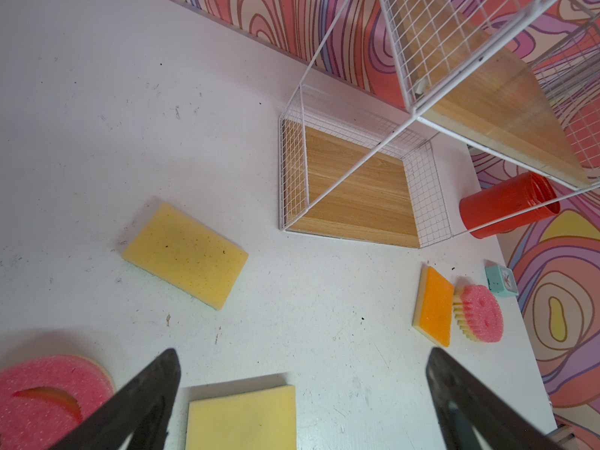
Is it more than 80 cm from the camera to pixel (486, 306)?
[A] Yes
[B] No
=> B
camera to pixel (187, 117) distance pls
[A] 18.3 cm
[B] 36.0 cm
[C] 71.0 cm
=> B
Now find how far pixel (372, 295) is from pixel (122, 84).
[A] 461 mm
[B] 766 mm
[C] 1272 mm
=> A
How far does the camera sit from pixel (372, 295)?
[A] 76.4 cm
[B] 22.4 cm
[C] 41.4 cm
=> C
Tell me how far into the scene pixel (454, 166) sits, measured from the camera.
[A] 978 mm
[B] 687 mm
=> B
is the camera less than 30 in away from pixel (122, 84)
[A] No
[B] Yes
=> B
